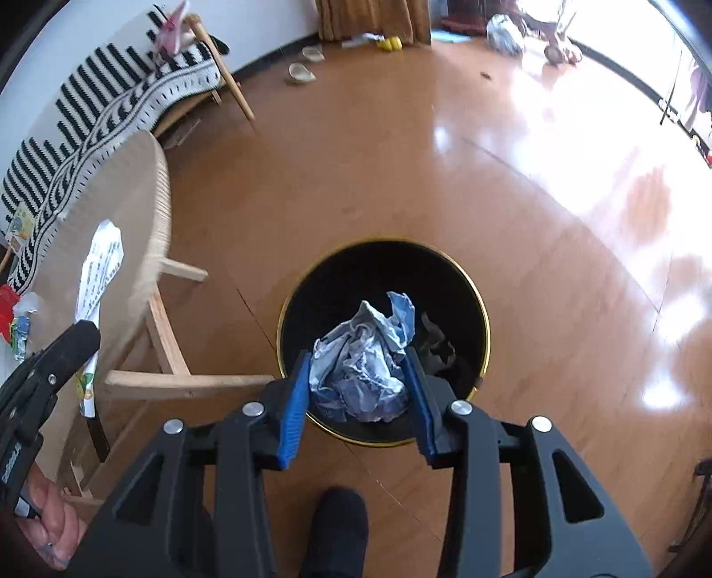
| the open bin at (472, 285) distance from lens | 289 mm |
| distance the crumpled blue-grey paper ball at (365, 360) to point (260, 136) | 1125 mm |
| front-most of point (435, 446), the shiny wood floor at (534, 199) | point (435, 446) |
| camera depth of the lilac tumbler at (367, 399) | lilac tumbler not visible |
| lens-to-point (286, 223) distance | 711 mm |
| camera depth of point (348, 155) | 767 mm |
